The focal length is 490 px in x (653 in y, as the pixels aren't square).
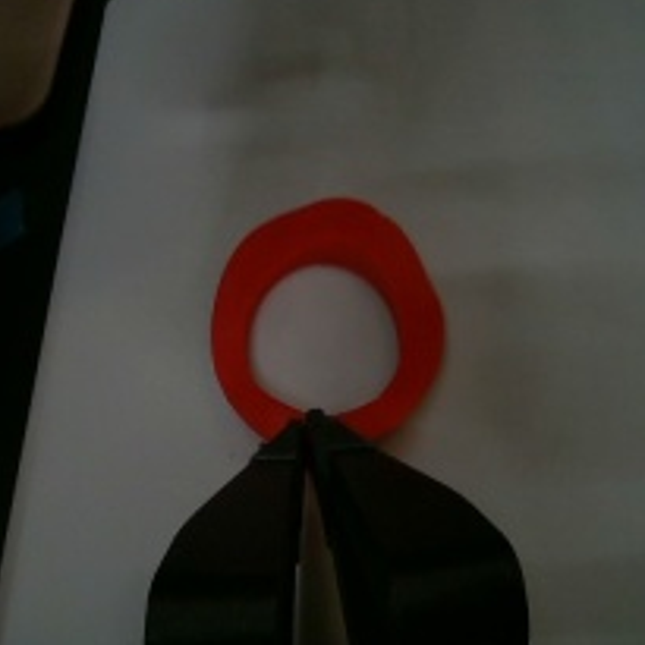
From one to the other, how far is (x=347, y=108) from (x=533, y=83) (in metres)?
0.077

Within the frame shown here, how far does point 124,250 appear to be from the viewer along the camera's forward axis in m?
0.205

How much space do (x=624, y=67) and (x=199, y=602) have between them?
0.225m

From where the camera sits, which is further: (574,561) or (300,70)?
(300,70)

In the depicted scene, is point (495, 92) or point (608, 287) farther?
point (495, 92)

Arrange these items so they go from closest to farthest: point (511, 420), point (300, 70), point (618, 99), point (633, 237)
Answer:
point (511, 420) < point (633, 237) < point (618, 99) < point (300, 70)

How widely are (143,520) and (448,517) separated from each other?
0.114 metres

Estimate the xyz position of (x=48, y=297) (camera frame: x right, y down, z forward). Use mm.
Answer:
(-115, -8, 201)

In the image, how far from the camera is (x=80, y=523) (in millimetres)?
161

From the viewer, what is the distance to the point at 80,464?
16.9cm

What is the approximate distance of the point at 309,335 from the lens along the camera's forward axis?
0.581 ft

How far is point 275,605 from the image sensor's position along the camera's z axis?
69 mm

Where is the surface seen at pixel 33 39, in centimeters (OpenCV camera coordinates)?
(-16.3, -12.0, 27.3)

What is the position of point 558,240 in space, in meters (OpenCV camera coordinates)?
(0.084, -0.022, 0.181)

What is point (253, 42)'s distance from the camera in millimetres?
244

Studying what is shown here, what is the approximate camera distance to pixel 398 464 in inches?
4.15

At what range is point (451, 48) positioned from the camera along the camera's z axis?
22.4 cm

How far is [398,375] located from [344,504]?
6.4cm

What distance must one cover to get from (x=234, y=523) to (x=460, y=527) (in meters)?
0.039

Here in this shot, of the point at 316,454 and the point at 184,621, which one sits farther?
the point at 316,454

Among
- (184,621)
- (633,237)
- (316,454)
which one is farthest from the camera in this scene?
(633,237)

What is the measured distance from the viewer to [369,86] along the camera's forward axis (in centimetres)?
22.2

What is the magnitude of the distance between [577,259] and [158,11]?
226mm
